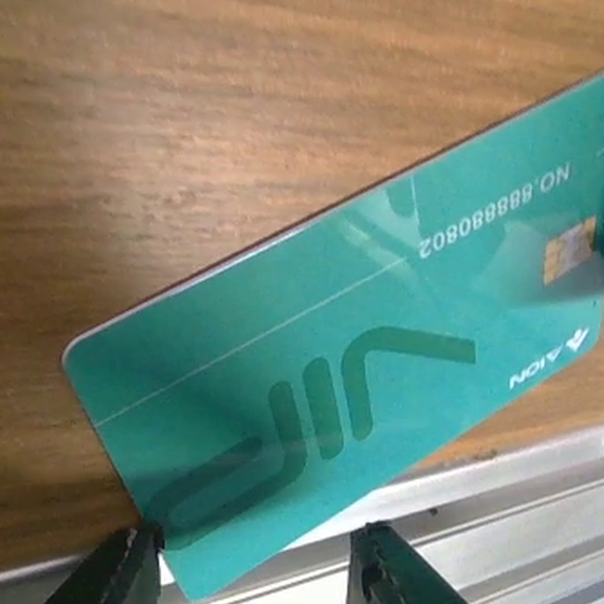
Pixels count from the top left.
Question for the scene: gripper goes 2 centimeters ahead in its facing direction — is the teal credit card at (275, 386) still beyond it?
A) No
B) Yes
A
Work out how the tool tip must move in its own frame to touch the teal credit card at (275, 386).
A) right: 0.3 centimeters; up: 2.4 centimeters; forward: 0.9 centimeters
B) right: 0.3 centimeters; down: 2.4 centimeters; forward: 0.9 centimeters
A
